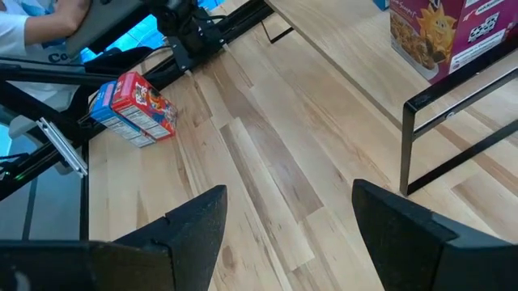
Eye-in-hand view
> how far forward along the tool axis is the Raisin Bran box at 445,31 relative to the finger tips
approximately 8.5 centimetres
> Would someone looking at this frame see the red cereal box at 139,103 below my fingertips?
no
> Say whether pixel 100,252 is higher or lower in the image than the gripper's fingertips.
lower
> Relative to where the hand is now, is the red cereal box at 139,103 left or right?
left
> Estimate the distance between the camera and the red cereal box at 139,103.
approximately 46.8 centimetres
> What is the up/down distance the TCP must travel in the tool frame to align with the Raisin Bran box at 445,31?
up 6.6 centimetres
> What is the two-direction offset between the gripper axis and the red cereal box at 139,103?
left 23.6 centimetres; down 3.8 centimetres
